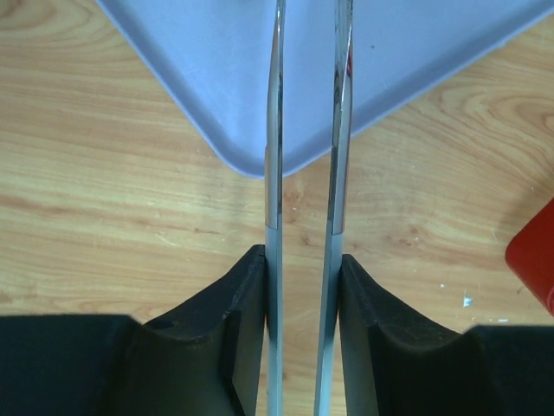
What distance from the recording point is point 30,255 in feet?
0.915

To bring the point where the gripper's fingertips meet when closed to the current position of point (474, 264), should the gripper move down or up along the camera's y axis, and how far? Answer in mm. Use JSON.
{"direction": "down", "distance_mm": 24}

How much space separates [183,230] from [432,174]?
0.574ft

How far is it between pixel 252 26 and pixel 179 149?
0.086 m

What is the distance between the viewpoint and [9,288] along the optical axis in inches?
11.52

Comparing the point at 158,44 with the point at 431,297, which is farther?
the point at 431,297

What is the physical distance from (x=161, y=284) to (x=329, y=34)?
210 millimetres

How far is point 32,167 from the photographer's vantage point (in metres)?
0.248

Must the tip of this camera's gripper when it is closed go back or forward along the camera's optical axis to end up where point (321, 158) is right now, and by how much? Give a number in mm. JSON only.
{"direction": "forward", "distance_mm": 92}

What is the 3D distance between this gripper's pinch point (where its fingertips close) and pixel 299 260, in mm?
129

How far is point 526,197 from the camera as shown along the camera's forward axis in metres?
0.249

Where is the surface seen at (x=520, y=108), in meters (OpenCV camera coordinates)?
(0.153, -0.062, 0.222)

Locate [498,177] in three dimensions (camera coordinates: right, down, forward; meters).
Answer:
(0.151, -0.021, 0.243)

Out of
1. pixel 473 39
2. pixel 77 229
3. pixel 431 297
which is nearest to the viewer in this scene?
pixel 473 39

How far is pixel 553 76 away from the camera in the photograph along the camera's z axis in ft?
0.698

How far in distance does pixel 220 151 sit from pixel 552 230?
0.736 ft

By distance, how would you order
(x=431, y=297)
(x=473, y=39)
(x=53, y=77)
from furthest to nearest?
1. (x=431, y=297)
2. (x=53, y=77)
3. (x=473, y=39)

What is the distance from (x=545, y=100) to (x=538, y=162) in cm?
4.1

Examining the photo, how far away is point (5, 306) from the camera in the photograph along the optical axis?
0.300 meters

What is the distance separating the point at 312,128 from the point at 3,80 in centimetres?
18.1

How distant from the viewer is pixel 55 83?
225mm

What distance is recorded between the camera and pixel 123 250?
27.5cm

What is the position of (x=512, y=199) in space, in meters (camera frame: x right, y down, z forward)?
(0.166, -0.006, 0.250)

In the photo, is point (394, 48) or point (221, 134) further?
point (221, 134)

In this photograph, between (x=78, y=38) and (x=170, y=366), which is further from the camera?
(x=78, y=38)

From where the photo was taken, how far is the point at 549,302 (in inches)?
8.72

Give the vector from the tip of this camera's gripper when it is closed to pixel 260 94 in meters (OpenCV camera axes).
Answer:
(-0.020, -0.087, 0.072)
